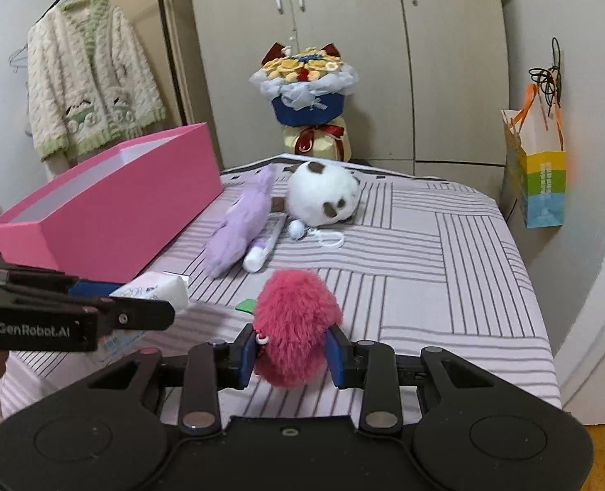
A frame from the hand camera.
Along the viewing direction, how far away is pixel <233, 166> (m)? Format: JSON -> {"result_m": 1.150}
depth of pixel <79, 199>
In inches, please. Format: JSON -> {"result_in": 8.7}
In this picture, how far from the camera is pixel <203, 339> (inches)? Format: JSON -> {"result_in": 8.7}
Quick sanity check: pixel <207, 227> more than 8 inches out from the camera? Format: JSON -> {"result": true}
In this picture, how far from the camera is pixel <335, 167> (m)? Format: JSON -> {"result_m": 0.314}
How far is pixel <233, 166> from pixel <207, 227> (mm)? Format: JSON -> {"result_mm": 834}
